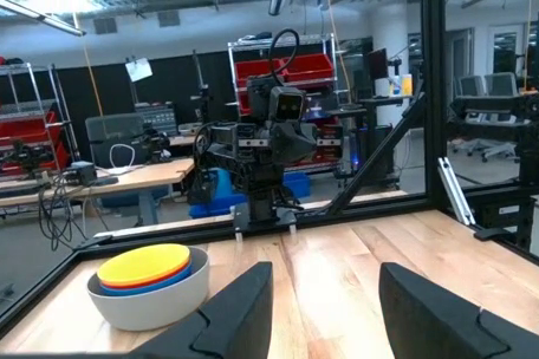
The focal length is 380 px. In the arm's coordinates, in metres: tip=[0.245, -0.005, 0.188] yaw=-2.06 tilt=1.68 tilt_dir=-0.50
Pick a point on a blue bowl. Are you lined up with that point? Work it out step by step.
Blue bowl: pixel (184, 273)
Spot straight below the gripper: below the image
Gap right in the image ≈ -0.171 m
Gap up in the image ≈ 0.371 m
Image right, in the arm's axes = (cos(yaw), sin(yaw)) = (cos(-2.06), sin(-2.06)) = (-0.470, -0.883)
Image up, in the arm's axes = (-sin(yaw), cos(yaw)) = (0.883, -0.470)
Move = gap right · image right + gap up · image up = -0.171 · (-0.470, -0.883) + 0.371 · (0.883, -0.470) = (0.408, -0.023) m
New position = tip + move = (0.245, -0.005) + (0.408, -0.023) = (0.653, -0.028) m
Distance to move = √(0.408² + (-0.023)²) = 0.409 m
Lined up (within 0.02 m)? 0.409 ≥ 0.02, so no
